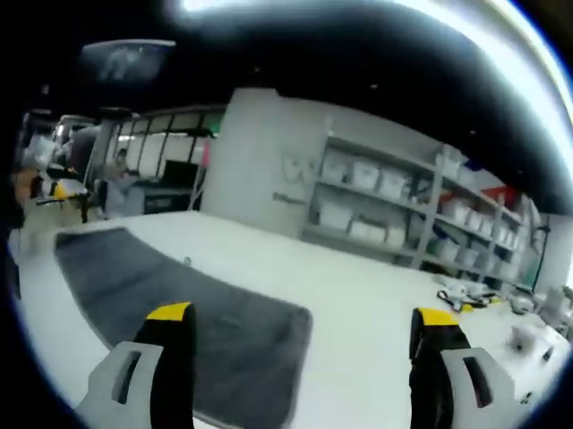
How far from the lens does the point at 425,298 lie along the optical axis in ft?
1.92

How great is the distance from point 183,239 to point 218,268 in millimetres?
256

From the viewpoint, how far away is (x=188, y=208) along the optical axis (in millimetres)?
2647

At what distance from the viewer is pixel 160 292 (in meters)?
0.30

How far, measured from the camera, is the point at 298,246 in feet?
3.23

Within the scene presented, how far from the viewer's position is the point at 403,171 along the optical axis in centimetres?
253.3

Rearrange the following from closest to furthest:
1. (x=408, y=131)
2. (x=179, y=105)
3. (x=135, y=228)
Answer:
1. (x=135, y=228)
2. (x=408, y=131)
3. (x=179, y=105)

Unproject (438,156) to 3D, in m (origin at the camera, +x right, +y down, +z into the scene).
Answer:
(1.803, -0.839, 1.832)

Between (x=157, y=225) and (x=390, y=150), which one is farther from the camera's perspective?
(x=390, y=150)

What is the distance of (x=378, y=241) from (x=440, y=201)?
4.330 ft

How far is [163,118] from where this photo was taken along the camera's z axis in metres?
3.39

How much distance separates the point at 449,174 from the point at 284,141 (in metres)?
2.49

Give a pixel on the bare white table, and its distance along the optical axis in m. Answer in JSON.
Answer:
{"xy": [376, 331], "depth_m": 0.367}

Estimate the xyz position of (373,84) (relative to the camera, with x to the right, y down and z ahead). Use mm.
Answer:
(991, -1789, 1834)

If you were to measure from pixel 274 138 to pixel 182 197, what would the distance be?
166.7cm

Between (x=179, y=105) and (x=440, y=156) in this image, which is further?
(x=179, y=105)

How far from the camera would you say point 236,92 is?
260.6 cm

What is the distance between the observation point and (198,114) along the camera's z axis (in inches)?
131.62
